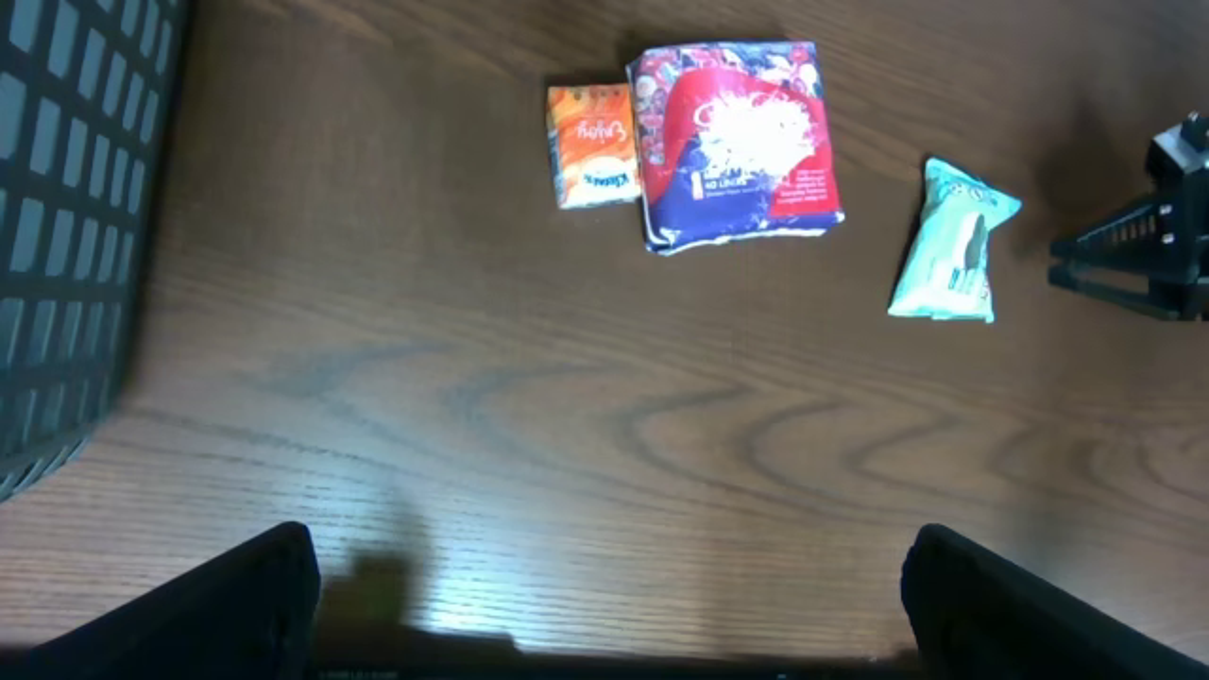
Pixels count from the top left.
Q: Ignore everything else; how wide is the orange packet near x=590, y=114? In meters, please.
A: Best guess: 0.054 m.
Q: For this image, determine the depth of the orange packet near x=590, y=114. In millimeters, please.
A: Close to 389 mm.
